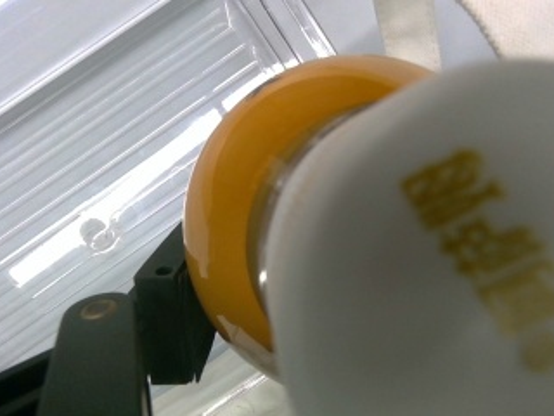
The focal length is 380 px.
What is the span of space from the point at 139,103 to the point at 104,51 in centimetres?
2.9

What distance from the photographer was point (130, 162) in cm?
19.5

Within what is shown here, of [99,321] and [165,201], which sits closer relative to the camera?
[99,321]

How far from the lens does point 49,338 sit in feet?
0.672

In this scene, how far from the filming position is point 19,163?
19.3cm

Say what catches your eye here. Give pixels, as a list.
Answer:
- white bottle [475,260]

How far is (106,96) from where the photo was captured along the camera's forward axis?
0.191 m

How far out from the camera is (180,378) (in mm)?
87

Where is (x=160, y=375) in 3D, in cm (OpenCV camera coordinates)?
(-2.6, 3.8, 8.7)

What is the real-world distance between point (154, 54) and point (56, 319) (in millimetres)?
146

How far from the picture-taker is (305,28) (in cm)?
18.9

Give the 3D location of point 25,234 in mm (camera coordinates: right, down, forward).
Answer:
(-126, 14, 197)

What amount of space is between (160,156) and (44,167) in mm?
56

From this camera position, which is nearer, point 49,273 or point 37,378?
point 37,378

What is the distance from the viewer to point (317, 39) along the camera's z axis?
0.190 meters

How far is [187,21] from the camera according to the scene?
0.618 feet
